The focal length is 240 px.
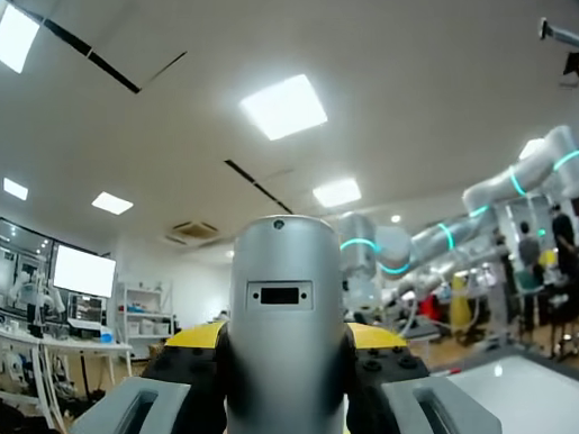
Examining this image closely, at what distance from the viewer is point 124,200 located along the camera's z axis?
2.946m

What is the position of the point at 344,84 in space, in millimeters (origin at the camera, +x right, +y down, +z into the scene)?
(466, -1127, 1769)

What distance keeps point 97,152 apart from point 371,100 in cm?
294.5

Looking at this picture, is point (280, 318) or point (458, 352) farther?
point (458, 352)

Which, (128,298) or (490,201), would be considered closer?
(490,201)

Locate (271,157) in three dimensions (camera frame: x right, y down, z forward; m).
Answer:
(-0.204, -0.670, 2.644)

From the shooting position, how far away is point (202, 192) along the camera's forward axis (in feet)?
10.338

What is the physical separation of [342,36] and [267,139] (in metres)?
1.303

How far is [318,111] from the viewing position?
76.96 inches

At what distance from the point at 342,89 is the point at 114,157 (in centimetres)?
251.9

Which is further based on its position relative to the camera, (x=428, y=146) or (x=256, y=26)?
(x=428, y=146)

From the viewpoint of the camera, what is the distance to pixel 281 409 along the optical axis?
63mm

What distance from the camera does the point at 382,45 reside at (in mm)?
1372

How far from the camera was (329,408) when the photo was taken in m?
0.067

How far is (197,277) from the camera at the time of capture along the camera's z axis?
5.237 meters

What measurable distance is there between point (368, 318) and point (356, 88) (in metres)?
1.911

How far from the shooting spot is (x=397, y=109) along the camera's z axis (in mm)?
2018
